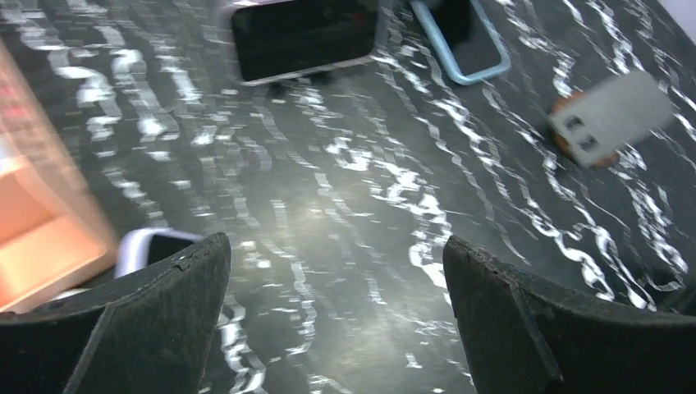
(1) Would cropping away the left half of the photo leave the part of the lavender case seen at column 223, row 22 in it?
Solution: No
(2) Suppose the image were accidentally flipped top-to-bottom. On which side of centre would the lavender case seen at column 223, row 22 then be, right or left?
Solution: Left
